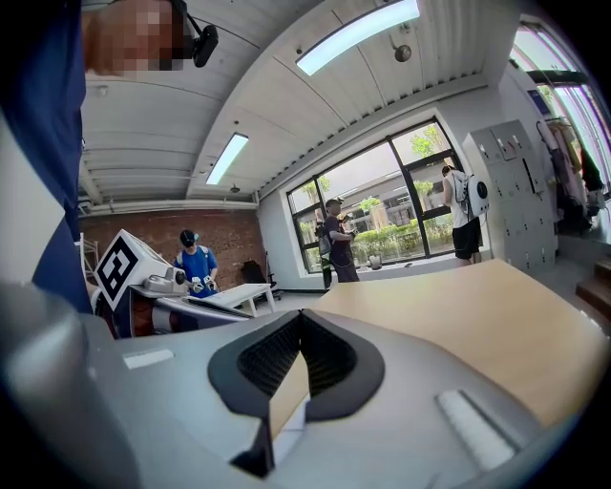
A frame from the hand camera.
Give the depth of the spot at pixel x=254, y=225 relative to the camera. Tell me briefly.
About 3.70 meters.
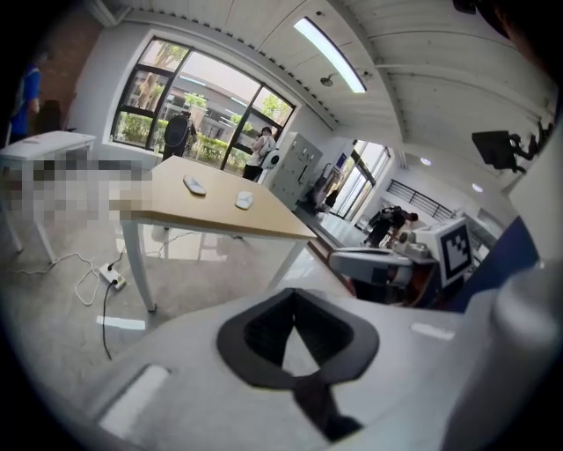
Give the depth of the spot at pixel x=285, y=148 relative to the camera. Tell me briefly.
About 2.44 meters.
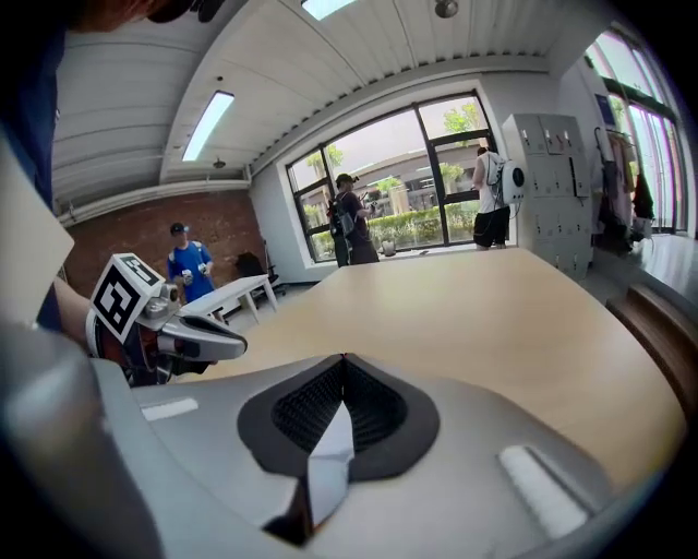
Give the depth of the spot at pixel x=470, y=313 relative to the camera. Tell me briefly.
About 0.31 meters.
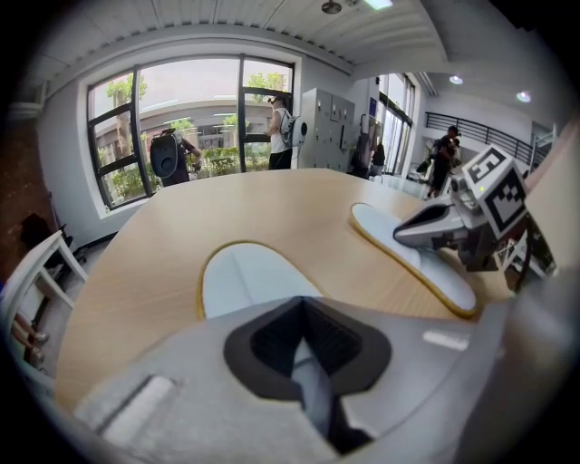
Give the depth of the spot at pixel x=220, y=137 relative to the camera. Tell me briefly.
About 1.72 meters.
